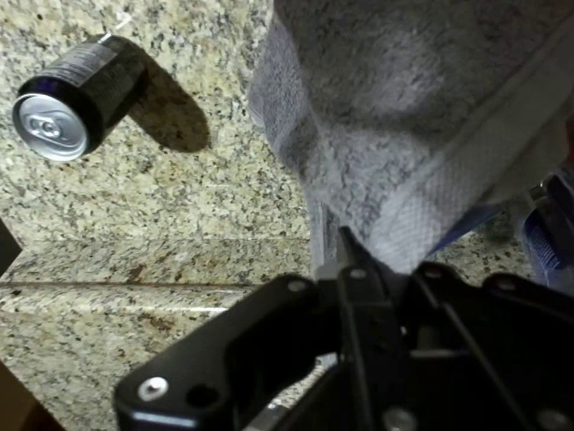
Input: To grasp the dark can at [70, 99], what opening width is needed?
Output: around 6.7 centimetres
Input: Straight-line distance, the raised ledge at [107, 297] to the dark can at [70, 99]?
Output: around 24.0 centimetres
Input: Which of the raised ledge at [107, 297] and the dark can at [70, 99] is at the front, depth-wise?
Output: the dark can
